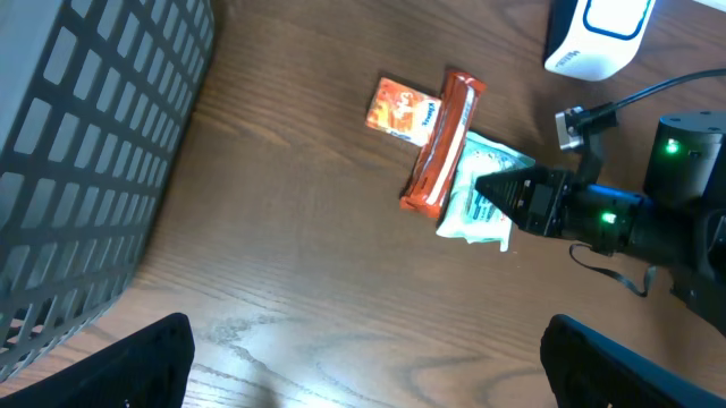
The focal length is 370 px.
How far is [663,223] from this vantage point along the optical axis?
29.3cm

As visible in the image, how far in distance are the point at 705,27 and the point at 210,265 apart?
72.6 centimetres

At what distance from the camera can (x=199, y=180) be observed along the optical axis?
41.1 cm

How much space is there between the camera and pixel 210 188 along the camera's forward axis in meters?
0.412

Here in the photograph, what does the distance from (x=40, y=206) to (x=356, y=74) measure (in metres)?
0.338

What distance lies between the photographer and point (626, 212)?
1.022 feet

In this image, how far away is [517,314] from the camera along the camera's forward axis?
1.463 feet

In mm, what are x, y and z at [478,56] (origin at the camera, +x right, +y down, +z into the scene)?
(142, -188, 464)

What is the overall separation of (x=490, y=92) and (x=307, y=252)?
300 millimetres

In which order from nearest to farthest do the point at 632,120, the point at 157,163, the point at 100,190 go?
the point at 100,190, the point at 157,163, the point at 632,120

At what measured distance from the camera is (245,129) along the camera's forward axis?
1.382 ft

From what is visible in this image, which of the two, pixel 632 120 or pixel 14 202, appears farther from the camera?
pixel 632 120

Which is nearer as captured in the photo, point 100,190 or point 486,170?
point 100,190

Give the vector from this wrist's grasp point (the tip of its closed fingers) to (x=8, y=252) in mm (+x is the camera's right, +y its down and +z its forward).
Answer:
(-172, -11, 82)

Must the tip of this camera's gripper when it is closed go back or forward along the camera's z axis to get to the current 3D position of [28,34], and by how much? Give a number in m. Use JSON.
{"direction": "forward", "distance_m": 0.063}

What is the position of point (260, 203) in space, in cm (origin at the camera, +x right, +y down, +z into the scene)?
(-11.9, -0.1, 41.7)

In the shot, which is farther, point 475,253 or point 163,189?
point 475,253

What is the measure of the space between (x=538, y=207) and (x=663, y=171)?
0.098m

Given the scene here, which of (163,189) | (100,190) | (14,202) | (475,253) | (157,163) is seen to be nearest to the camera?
(14,202)

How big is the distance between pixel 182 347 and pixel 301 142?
0.353 m

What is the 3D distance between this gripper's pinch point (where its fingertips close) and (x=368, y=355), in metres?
0.354

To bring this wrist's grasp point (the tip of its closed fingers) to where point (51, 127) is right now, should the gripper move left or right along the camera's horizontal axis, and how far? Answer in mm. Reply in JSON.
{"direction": "left", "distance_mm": 155}

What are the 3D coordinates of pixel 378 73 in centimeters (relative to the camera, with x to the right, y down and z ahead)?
(1.5, -16.0, 44.6)

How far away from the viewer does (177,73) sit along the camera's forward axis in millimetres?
316

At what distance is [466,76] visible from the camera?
441mm

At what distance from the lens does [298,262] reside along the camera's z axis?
418 millimetres

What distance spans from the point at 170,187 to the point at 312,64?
0.706 ft
